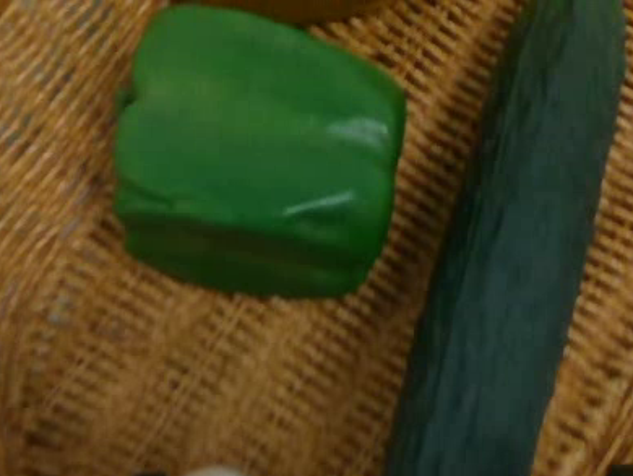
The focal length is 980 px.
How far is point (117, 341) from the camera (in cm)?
31.0
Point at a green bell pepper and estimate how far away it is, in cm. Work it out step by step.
Location: (260, 134)
Opposite edges: (119, 134), (394, 174)
Span in pixels = sqrt((394 - 119)^2 + (174 - 134)^2) = 278 px
Physical span ≈ 7.6 cm
Distance = focal length * physical span / span in pixels = 980 * 7.6 / 278 = 26.8 cm
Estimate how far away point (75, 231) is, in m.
0.318
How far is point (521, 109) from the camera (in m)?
0.263
